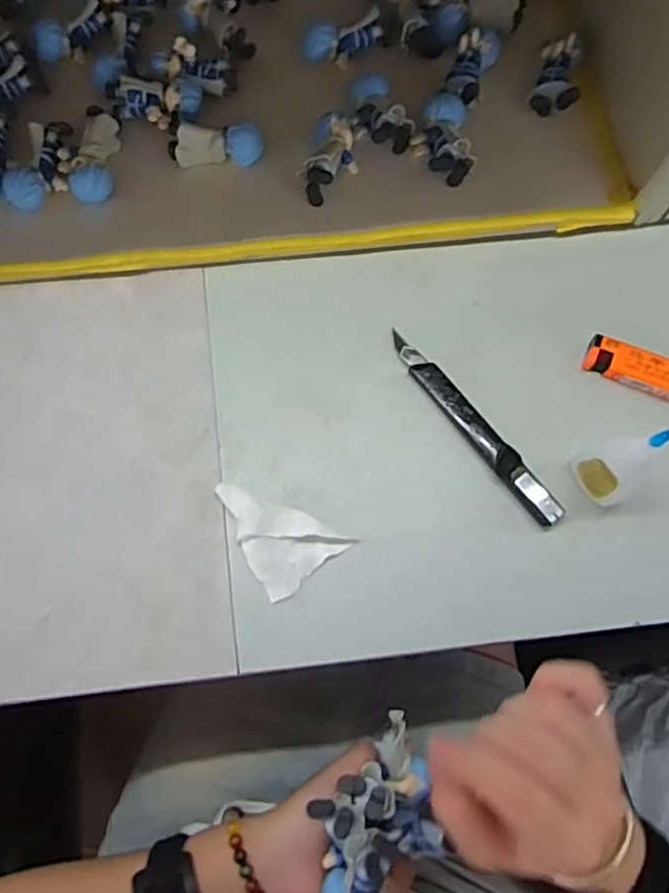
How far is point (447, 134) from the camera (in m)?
0.413
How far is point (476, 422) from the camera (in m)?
0.375
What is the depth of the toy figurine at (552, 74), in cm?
43.3
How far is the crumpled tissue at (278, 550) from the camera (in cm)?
36.5
